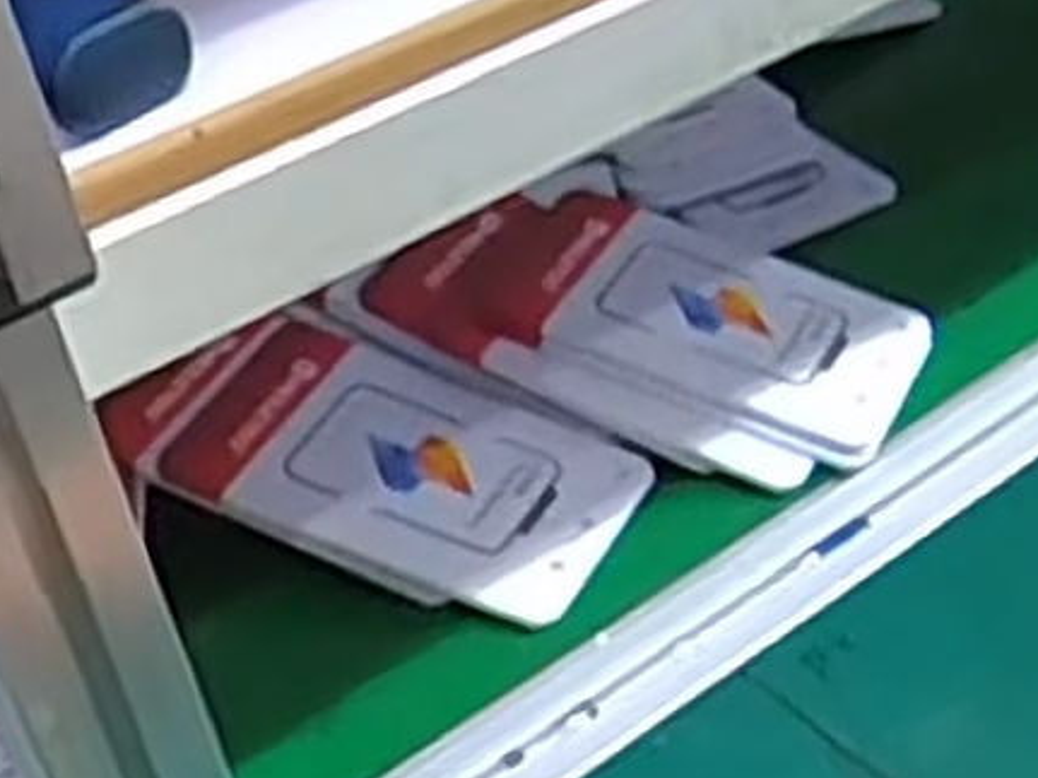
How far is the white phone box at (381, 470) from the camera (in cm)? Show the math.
Edges: (118, 393), (584, 590)
True span ≈ 18.0 cm
Span in the image = √((584 − 118)² + (590 − 393)²) = 506 px
Focal length ≈ 1870 px
Depth = focal length × true span ÷ span in the image = 1870 × 18.0 ÷ 506 = 66.5 cm
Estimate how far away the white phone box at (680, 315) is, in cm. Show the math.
Edges: (498, 232), (904, 406)
True span ≈ 16.9 cm
Span in the image = √((904 − 498)² + (406 − 232)²) = 442 px
Depth = focal length × true span ÷ span in the image = 1870 × 16.9 ÷ 442 = 71.5 cm
